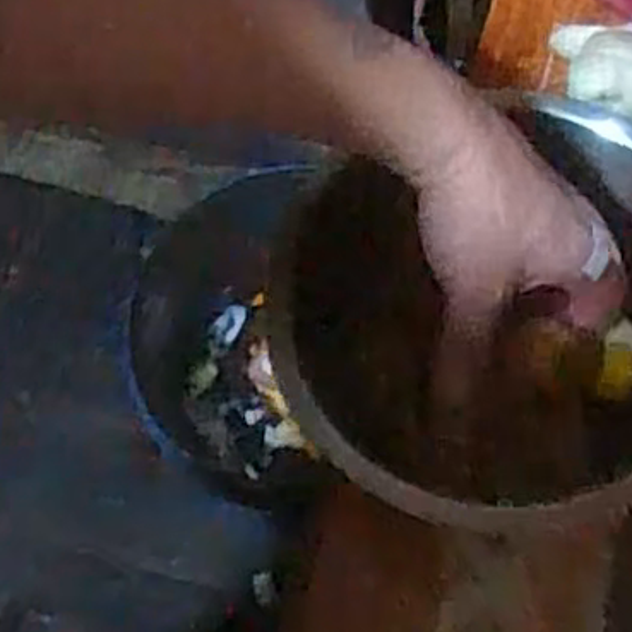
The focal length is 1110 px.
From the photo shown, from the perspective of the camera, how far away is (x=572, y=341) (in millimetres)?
517

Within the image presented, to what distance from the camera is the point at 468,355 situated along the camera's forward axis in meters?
0.520

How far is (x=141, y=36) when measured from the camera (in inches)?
15.31

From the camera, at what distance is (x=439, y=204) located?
1.457 feet

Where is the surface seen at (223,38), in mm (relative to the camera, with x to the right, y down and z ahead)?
(-33, -98, 390)

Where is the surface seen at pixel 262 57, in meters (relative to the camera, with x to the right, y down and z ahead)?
(-0.019, -0.093, 0.396)

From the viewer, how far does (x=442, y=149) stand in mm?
428

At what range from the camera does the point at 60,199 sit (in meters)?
0.438

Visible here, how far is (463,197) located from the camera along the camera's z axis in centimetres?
44.0

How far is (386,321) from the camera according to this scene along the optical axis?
1.702 ft

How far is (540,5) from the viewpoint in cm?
64.4

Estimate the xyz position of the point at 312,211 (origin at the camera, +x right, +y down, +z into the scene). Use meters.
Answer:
(-0.001, -0.047, 0.501)
